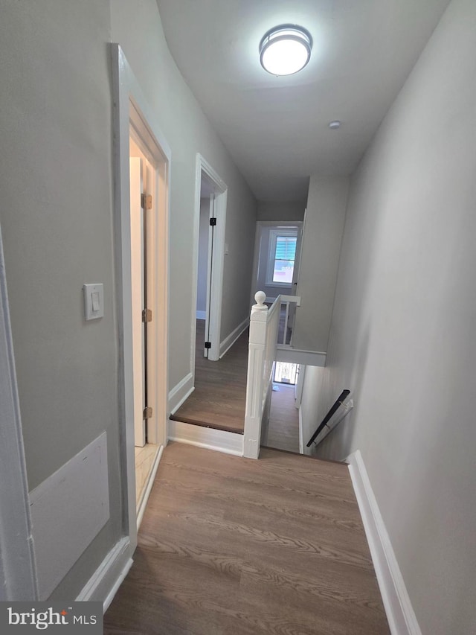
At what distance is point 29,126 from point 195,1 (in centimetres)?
132

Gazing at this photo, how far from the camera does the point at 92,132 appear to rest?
77cm

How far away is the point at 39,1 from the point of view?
1.90ft

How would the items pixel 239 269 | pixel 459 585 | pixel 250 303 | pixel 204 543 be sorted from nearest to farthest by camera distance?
pixel 459 585
pixel 204 543
pixel 239 269
pixel 250 303

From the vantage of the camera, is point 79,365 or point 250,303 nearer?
point 79,365

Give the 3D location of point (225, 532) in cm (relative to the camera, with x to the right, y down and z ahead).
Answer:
(-7, 117, 130)

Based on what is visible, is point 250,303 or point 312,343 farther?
point 250,303

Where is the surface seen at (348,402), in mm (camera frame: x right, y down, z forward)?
(962, 739, 2086)

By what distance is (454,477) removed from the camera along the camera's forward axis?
79 centimetres

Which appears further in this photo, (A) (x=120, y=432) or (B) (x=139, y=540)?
(B) (x=139, y=540)

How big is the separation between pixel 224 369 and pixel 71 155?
2.52m

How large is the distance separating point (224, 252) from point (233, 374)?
148 centimetres

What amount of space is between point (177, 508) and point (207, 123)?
2967 millimetres

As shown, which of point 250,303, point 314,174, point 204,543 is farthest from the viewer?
point 250,303

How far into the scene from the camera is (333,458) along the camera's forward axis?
250 centimetres

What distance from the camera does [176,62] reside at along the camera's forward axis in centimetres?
157

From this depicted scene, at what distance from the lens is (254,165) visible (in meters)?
3.14

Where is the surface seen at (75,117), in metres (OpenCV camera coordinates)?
(-0.47, -0.58, 0.70)

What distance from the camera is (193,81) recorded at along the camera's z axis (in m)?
1.73

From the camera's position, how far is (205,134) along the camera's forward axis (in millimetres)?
2143

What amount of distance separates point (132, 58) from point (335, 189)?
2.92 metres

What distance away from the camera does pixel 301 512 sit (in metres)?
1.43

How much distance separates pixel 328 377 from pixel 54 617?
124 inches
